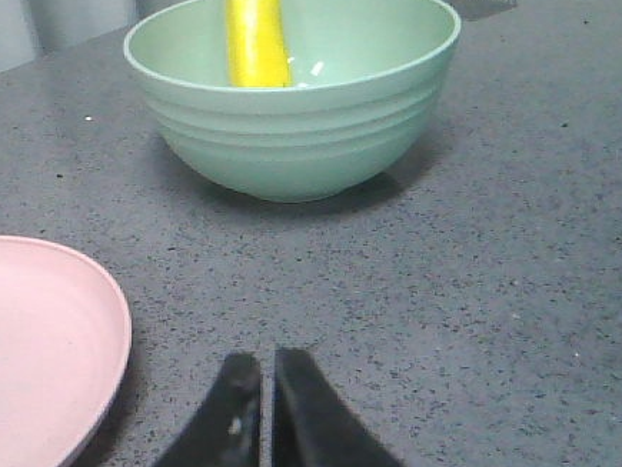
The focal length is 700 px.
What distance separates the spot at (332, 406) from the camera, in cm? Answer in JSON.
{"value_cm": 9.3}
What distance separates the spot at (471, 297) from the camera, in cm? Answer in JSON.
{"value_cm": 35.8}
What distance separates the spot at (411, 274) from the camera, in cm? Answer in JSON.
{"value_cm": 37.4}
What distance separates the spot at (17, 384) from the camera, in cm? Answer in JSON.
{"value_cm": 30.6}
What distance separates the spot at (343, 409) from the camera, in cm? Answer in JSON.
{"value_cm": 9.3}
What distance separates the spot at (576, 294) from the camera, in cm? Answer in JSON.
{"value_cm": 35.9}
